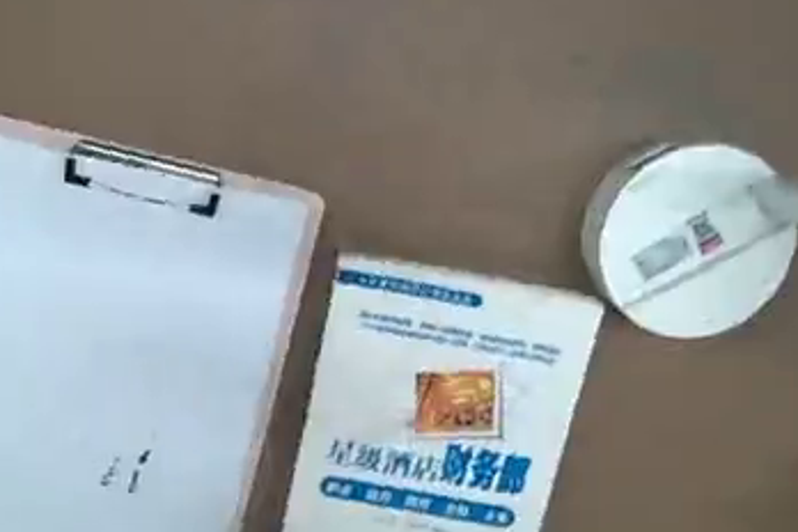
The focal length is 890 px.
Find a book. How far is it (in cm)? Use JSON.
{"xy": [450, 372], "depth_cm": 56.9}
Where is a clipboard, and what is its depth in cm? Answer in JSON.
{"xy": [124, 280], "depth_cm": 56.2}
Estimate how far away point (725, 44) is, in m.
0.53
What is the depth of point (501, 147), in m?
0.55
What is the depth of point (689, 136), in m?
0.54
